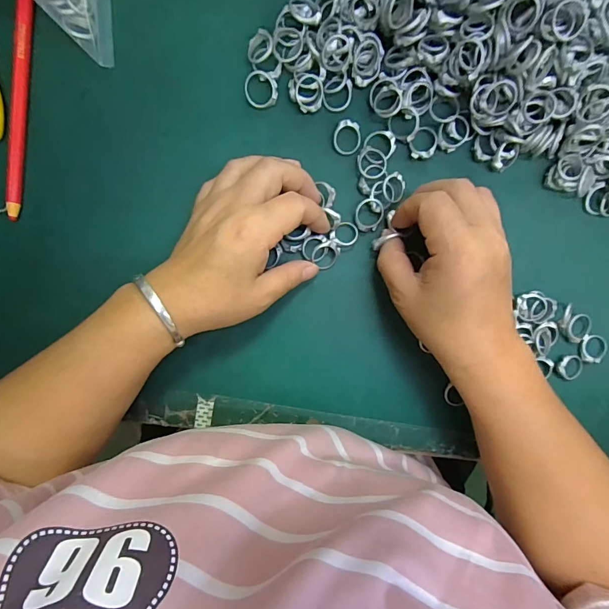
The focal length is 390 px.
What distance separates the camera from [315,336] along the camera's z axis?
0.302 m

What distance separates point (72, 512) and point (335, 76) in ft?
1.002

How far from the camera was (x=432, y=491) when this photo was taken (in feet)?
0.699

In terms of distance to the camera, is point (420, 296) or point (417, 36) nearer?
point (420, 296)

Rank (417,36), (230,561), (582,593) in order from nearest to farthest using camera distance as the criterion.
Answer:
(230,561)
(582,593)
(417,36)

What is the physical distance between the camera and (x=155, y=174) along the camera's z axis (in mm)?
289

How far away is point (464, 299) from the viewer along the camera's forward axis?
0.243m

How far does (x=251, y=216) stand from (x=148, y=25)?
0.163 meters

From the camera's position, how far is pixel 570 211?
32.5 centimetres

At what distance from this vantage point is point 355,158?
0.992 ft

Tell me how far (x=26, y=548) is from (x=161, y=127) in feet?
0.886

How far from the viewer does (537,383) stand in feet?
0.828

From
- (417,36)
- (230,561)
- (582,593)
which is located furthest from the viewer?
(417,36)

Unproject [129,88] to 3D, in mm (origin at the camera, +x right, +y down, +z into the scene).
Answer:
(-123, -147, 287)

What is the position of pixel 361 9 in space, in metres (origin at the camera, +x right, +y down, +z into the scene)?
(0.035, -0.188, 0.288)

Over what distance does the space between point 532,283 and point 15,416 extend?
0.375 metres

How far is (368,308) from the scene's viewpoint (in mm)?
308

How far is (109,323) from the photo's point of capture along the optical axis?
0.224 m

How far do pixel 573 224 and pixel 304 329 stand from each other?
0.735 ft

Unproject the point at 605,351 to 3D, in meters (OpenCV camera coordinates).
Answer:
(0.240, 0.042, 0.324)

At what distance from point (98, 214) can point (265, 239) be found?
0.133 m

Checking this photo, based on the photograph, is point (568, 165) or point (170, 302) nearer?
point (170, 302)

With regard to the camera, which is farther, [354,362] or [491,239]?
[354,362]
